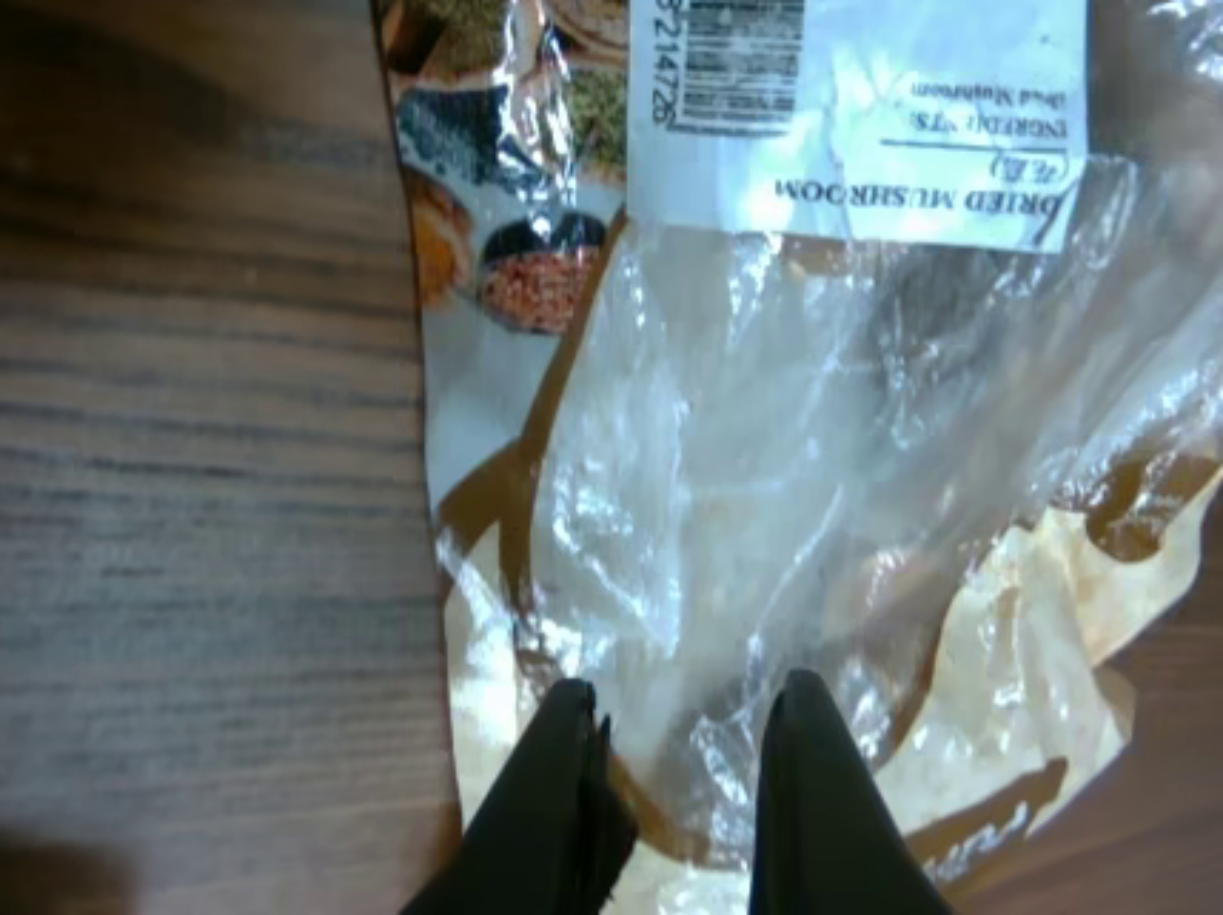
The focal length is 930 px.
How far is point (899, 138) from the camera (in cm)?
9.7
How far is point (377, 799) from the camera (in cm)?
14.4
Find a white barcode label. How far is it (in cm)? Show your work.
Pixel: (859, 15)
Edge pixels: (630, 64), (1080, 70)
Size in pixels = sqrt((1080 - 630)**2 + (70 - 64)**2) = 450 px
Actual size ~ 4.7 cm
Distance = focal length * actual size / size in pixels = 930 * 4.7 / 450 = 9.7 cm
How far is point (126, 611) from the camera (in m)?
0.114
